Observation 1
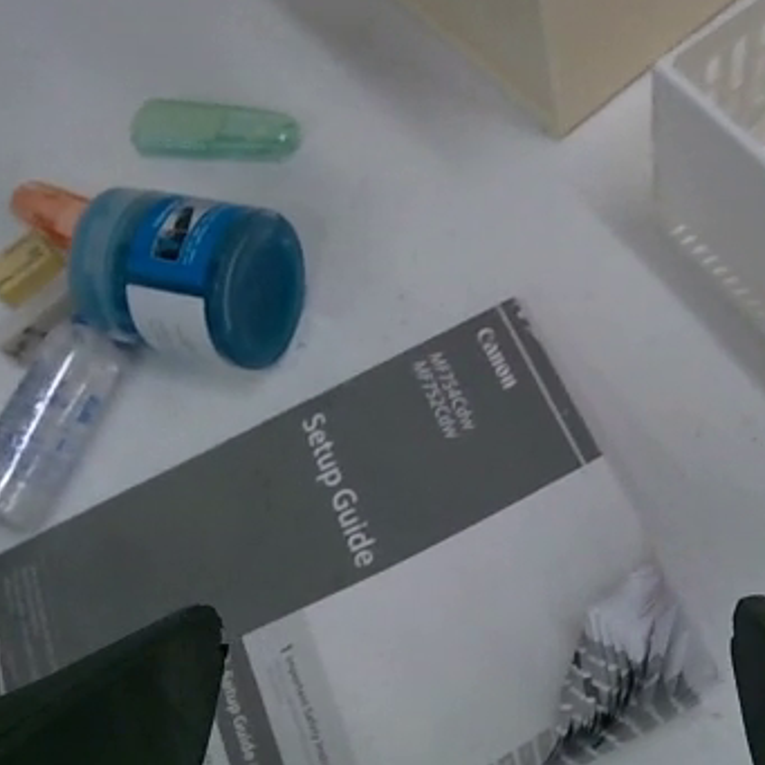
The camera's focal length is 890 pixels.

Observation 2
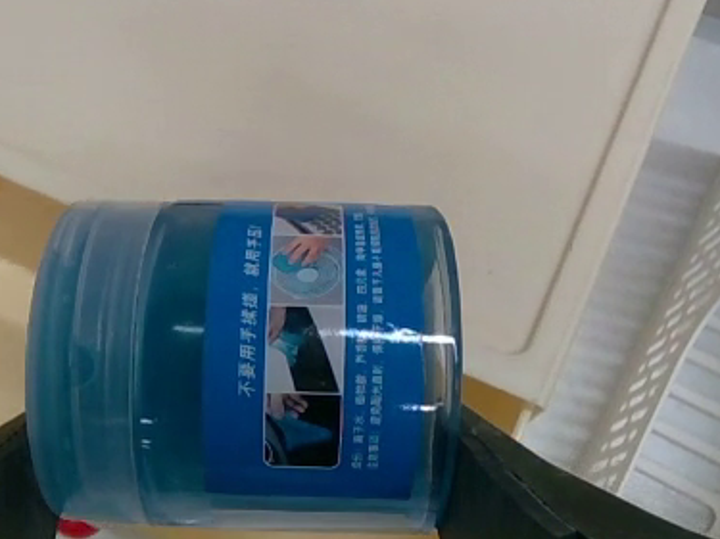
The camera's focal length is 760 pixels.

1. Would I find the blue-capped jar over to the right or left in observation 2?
left
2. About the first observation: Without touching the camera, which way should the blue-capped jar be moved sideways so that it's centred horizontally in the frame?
right
